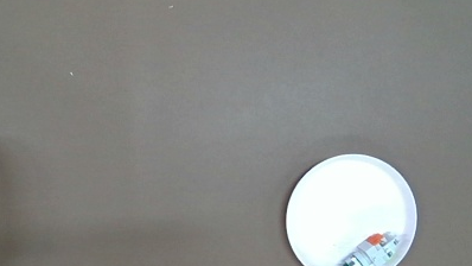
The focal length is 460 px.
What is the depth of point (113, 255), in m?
0.67
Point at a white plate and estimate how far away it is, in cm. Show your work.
Location: (352, 196)
Endpoints: (286, 219), (416, 219)
Span in pixels = 416 - 286 = 130 px
Physical span ≈ 18.3 cm
Depth = focal length × physical span / span in pixels = 460 × 18.3 / 130 = 64.8 cm
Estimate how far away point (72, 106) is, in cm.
65.0
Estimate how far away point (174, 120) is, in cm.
65.0
